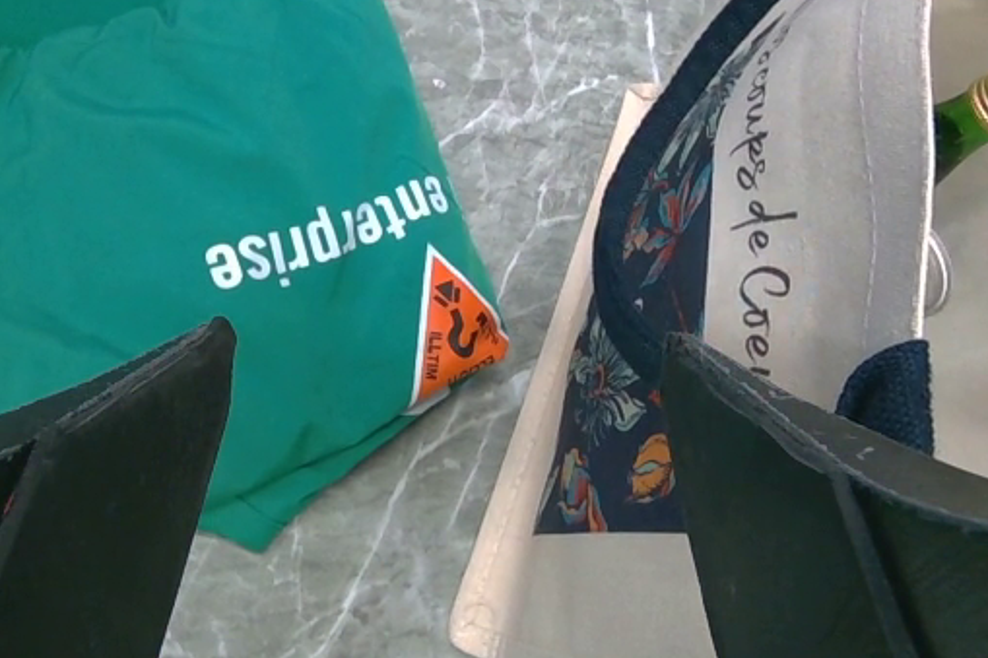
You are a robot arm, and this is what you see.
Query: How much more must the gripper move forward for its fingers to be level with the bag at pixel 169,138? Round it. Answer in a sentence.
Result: Measured along the approach axis, the fingertips are short of the bag at pixel 169,138 by 16 cm.
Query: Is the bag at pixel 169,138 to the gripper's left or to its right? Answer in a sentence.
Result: Compared with the jaws, the bag at pixel 169,138 is off to the left.
